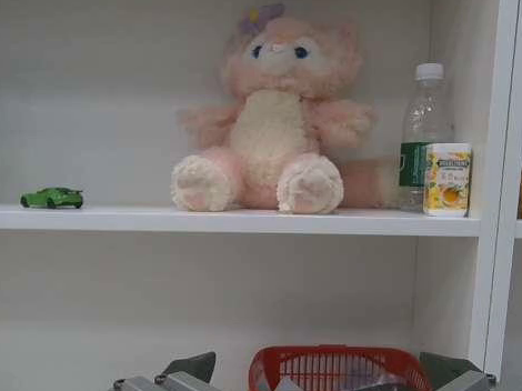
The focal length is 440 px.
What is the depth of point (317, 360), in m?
0.727
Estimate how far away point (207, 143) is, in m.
0.578
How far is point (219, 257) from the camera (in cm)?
71.1
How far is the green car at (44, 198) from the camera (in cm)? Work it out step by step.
Physical size ≈ 7.8 cm
Endpoints: (20, 198), (82, 198)
Size in pixels = 82 − 20 = 62 px
Depth = focal length × physical size / size in pixels = 440 × 7.8 / 62 = 55.4 cm
